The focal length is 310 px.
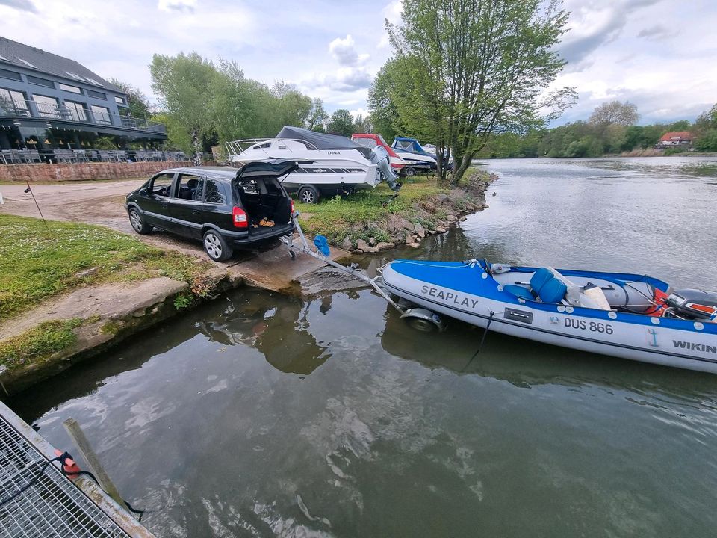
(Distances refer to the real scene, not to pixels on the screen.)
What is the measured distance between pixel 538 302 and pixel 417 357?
6.59ft

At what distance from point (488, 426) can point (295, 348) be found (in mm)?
2895

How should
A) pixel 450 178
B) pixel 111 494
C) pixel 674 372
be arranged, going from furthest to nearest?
1. pixel 450 178
2. pixel 674 372
3. pixel 111 494

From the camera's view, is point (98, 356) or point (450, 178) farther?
point (450, 178)

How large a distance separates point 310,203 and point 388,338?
27.0ft

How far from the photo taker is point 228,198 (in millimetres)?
6305

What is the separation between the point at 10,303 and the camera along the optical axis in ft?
15.1

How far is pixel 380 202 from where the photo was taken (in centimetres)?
1265

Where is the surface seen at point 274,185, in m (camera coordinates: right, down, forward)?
(-1.92, -1.90, 7.18)

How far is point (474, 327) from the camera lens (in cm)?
568

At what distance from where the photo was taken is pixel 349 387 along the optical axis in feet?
13.8

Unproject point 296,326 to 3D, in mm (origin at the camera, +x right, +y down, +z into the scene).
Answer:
(-1103, 1010, 5551)

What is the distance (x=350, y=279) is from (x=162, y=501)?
17.3ft

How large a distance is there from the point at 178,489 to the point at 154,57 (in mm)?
41682

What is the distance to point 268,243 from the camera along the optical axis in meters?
7.15

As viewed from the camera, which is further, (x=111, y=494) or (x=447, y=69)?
(x=447, y=69)

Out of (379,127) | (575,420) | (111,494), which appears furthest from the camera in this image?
(379,127)

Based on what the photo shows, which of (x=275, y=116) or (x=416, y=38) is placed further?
(x=275, y=116)

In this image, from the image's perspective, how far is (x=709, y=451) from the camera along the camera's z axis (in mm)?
3479

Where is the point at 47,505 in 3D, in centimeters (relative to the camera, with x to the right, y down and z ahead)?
(-216, 164, 218)

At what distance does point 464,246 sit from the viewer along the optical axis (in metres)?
11.3

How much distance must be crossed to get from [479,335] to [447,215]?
399 inches

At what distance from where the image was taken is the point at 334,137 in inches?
492
